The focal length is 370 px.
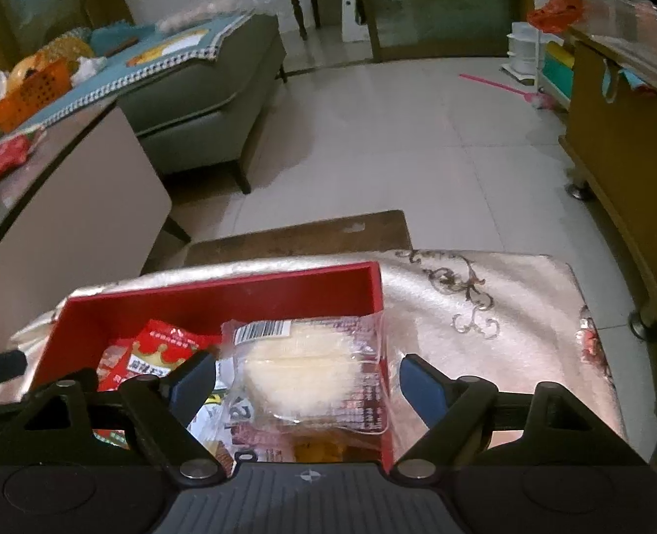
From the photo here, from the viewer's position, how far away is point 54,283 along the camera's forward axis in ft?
1.399

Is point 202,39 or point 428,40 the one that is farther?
point 428,40

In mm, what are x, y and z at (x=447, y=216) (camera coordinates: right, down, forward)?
(253, -106, 749)

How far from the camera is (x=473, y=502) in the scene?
1.78 inches

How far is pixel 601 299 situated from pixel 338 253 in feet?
1.673

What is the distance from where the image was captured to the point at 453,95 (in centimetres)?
113.9

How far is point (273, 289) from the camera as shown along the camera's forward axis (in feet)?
0.861

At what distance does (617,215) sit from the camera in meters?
0.488

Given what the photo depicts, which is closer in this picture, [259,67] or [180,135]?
[180,135]

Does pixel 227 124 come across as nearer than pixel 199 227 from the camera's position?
Yes

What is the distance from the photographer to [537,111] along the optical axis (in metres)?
0.995

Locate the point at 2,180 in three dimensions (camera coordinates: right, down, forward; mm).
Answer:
(-571, -159, 444)

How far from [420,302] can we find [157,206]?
0.626 metres

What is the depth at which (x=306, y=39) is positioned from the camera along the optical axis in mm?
2055

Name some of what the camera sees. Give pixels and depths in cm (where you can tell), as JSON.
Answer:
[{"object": "patterned cloth-covered table", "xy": [484, 317], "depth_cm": 27.4}, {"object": "red spicy-snack packet", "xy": [154, 350], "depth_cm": 26.5}, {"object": "clear-wrapped white cake", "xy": [306, 369]}, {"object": "red box", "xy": [221, 287], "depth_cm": 26.1}]

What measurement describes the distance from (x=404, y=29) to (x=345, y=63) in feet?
1.095

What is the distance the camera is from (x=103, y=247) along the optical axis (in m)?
0.544

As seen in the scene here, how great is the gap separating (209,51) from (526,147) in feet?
2.702
